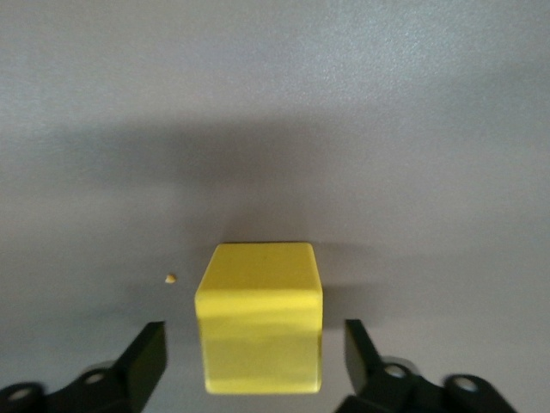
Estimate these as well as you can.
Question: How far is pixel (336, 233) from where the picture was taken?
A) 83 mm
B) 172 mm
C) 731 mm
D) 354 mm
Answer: B

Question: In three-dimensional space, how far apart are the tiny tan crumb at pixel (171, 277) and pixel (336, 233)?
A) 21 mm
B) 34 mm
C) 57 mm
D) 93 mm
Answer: D

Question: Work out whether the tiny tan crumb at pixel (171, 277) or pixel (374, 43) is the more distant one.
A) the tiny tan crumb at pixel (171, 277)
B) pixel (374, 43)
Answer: A

